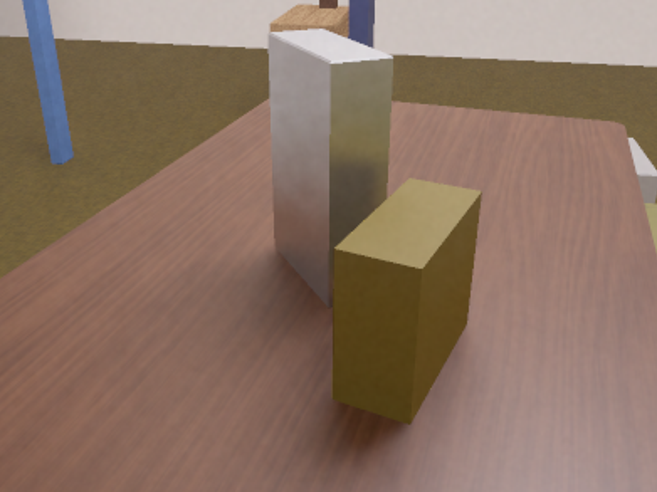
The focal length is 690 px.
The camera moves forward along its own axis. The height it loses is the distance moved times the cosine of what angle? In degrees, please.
63 deg
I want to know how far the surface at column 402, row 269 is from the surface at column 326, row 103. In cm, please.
8.0 centimeters
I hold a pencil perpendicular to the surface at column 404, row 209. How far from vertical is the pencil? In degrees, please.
0 deg
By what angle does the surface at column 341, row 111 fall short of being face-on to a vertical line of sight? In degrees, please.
90 deg
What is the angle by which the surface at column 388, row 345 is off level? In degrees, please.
90 deg
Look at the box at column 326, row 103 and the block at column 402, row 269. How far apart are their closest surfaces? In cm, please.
1.2 centimeters
